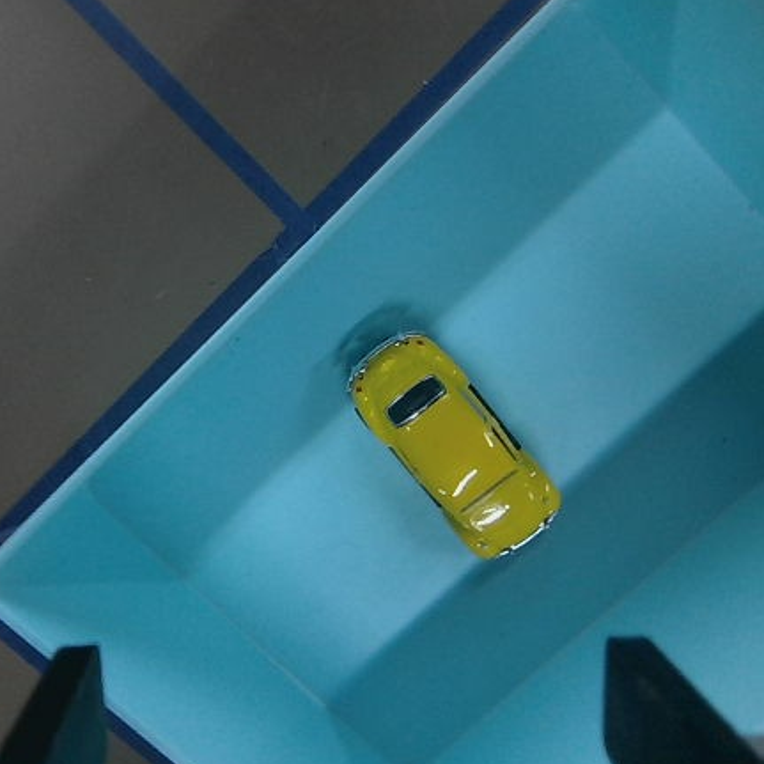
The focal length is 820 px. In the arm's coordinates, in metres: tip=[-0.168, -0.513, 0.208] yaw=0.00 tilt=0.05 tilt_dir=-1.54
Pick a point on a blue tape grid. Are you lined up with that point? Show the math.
Blue tape grid: at (302, 220)
Where the gripper would land: (314, 417)
Gap right in the picture ~ -0.004 m
Gap up in the picture ~ 0.087 m
Picture right, in the arm's axes = (cos(yaw), sin(yaw)) = (cos(0.00), sin(0.00)) = (1.000, 0.000)
Picture up, in the arm's axes = (-sin(yaw), cos(yaw)) = (0.000, 1.000)
Move = gap right * picture right + gap up * picture up = -0.004 * (1.000, 0.000) + 0.087 * (0.000, 1.000) = (-0.004, 0.087) m
New position = tip + move = (-0.168, -0.513) + (-0.004, 0.087) = (-0.172, -0.426) m
Length of the move = sqrt((-0.004)**2 + 0.087**2) = 0.087 m
Lined up (within 0.02 m)? 0.087 >= 0.02, so no
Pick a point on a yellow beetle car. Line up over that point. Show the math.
Yellow beetle car: at (412, 394)
Where the gripper would land: (314, 417)
Gap right in the picture ~ 0.038 m
Gap up in the picture ~ 0.017 m
Picture right, in the arm's axes = (cos(yaw), sin(yaw)) = (cos(0.00), sin(0.00)) = (1.000, 0.000)
Picture up, in the arm's axes = (-sin(yaw), cos(yaw)) = (0.000, 1.000)
Move = gap right * picture right + gap up * picture up = 0.038 * (1.000, 0.000) + 0.017 * (0.000, 1.000) = (0.038, 0.017) m
New position = tip + move = (-0.168, -0.513) + (0.038, 0.017) = (-0.130, -0.496) m
Length of the move = sqrt(0.038**2 + 0.017**2) = 0.042 m
Already lined up (within 0.02 m)? 0.042 >= 0.02, so no
